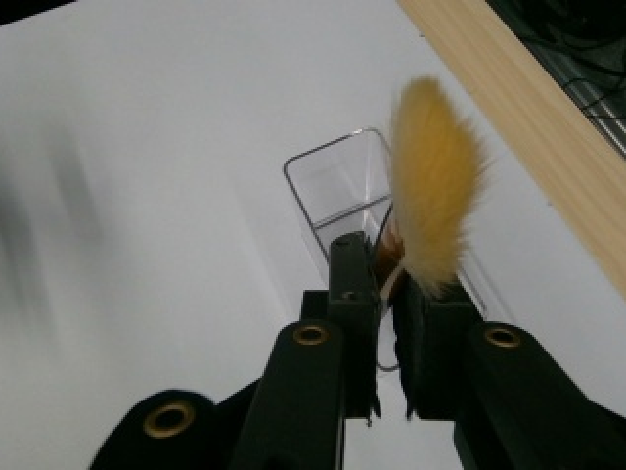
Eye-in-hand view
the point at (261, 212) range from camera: 35 centimeters
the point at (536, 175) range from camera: 37 centimeters
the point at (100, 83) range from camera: 41 centimeters
